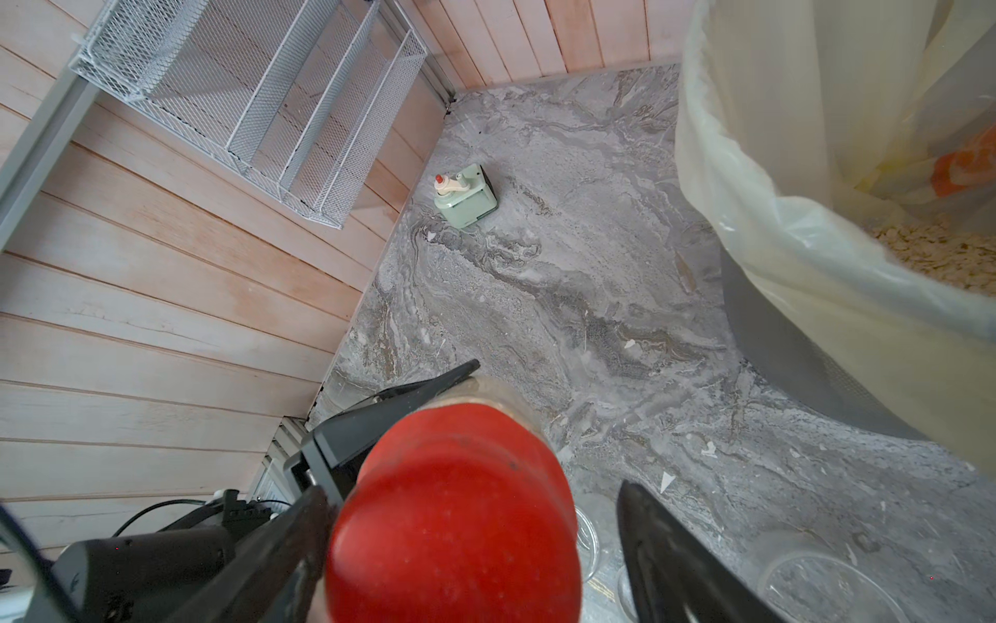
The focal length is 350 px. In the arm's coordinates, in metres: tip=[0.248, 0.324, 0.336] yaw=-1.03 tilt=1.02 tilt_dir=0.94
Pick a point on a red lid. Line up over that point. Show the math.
Red lid: at (452, 518)
Spot straight below the gripper: (480, 505)
Gap right in the picture ≈ 0.009 m, ignoring height (the point only appears left of the landing spot because of the viewpoint)
Gap up in the picture ≈ -0.001 m
Picture right, in the arm's axes = (cos(yaw), sin(yaw)) = (cos(-1.03), sin(-1.03)) = (0.515, -0.857)
Picture up, in the arm's axes = (-sin(yaw), cos(yaw)) = (0.857, 0.515)
Move = gap right × picture right + gap up × picture up = 0.009 × (0.515, -0.857) + (-0.001) × (0.857, 0.515) = (0.004, -0.008) m
New position = tip + move = (0.248, 0.324) + (0.004, -0.008) = (0.252, 0.316) m
Distance to move = √(0.004² + (-0.008)²) = 0.009 m
Lined up before moving (within 0.02 m)? 0.009 < 0.02, so yes
